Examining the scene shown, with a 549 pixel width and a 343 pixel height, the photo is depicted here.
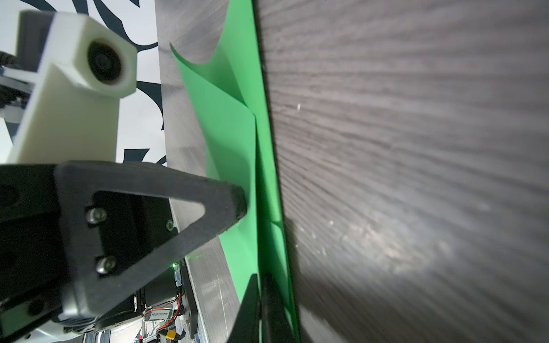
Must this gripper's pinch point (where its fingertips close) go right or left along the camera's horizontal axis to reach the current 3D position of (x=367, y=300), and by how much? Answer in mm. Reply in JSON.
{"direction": "right", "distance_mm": 29}

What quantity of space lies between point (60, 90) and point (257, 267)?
131 millimetres

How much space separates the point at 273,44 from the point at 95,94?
0.109m

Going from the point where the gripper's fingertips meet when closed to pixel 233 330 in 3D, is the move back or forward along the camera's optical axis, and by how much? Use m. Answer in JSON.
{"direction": "back", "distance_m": 0.032}

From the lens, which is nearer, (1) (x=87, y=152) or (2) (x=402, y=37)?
(2) (x=402, y=37)

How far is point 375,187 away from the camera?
0.047 metres

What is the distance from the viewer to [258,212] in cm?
9.5

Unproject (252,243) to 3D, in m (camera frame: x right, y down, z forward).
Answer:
(-0.005, 0.034, 0.098)

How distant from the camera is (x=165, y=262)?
8.9 centimetres

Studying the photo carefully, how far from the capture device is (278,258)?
83mm

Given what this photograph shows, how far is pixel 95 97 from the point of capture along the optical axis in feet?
0.372

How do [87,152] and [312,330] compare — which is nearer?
[312,330]

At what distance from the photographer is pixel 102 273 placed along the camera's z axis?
87 millimetres

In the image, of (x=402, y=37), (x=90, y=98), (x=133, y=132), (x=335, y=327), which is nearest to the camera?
(x=402, y=37)

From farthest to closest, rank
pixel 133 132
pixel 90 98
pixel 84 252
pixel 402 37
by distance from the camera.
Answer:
pixel 133 132
pixel 90 98
pixel 84 252
pixel 402 37

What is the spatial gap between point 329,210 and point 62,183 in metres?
0.112

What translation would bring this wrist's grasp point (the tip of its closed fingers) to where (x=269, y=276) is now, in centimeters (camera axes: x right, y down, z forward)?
(0.4, -0.6, -0.6)

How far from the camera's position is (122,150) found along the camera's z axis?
519mm

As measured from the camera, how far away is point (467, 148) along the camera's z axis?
3.3cm

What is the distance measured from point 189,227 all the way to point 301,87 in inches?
2.89

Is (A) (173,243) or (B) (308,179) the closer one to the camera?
(B) (308,179)

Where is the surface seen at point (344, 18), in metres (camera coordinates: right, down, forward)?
(0.021, -0.037, 0.049)

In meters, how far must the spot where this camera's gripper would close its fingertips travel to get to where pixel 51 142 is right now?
0.125

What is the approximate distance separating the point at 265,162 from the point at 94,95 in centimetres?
10.9

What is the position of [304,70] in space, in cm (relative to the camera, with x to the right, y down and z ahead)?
(1.3, -3.1, 6.2)

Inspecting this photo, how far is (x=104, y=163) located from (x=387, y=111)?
0.113 m

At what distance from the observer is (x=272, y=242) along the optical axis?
86mm
